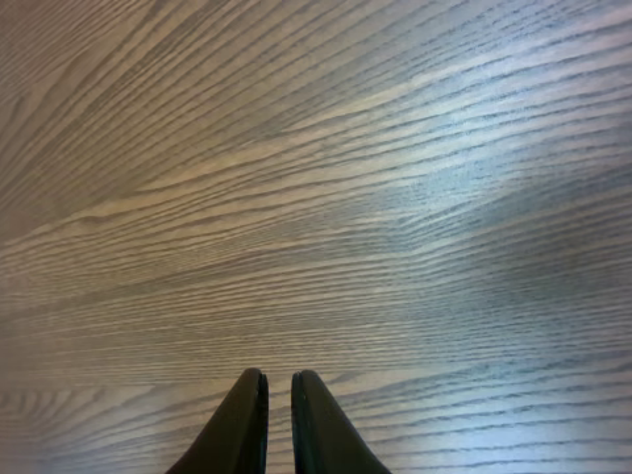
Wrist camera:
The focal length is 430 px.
Looking at this photo, is the surface at (560, 431) farther from the camera than the surface at (83, 211)? Return JSON. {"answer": false}
Does the surface at (108, 279) fall at a range of less than 34 inches from the camera? Return JSON. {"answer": true}
Where along the depth axis is the surface at (375, 223), counting from the camera in inches? Return JSON. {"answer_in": 10.2}
Please tell me the depth of the surface at (86, 450) as seen from the camera. In inches, please. Return JSON. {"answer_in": 16.5}
Camera-to-surface at (150, 274) range in inches? Return JSON. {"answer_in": 13.4}
If I'm looking through this camera, how far away is the surface at (554, 217) in inches? Return JSON. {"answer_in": 8.8}
